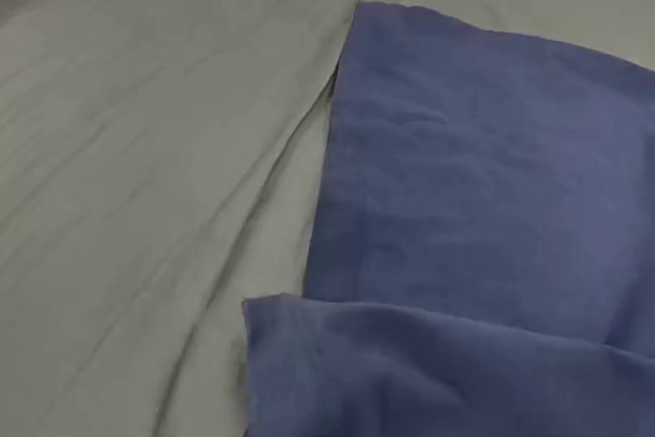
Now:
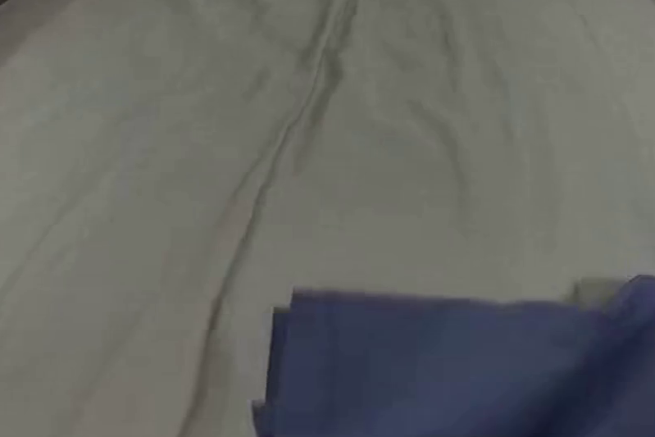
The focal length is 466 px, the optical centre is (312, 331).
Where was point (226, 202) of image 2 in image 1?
[211, 218]
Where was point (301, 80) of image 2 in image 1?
[323, 72]
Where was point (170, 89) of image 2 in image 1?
[168, 71]
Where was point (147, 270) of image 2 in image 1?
[102, 301]
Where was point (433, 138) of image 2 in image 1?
[478, 158]
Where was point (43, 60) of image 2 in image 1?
[39, 29]
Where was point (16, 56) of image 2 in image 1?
[13, 24]
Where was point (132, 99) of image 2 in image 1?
[122, 79]
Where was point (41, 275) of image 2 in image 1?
out of view
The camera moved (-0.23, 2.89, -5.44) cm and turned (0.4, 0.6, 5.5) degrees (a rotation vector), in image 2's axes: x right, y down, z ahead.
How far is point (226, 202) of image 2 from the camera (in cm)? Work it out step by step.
Match in image 1: (211, 218)
Lens distortion: small
With the camera's turn undone = (211, 218) rotated by (-0.4, -0.6, -5.5) degrees = (196, 232)
Disparity in x = 196 - 226 = -30 px
Pixels from centre = 196 - 312 = -116 px
Depth = (focal length * move right - pixels from centre * move ahead) / disparity = (466 * (-0.23) - (-116) * (-5.44)) / (-30) = (-107.18 - 631.04) / (-30) = -738.22 / (-30) = 24.6 cm
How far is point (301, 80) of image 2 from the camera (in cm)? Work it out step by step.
Match in image 1: (323, 72)
Lens distortion: too large to triangulate
Depth: about 31.7 cm
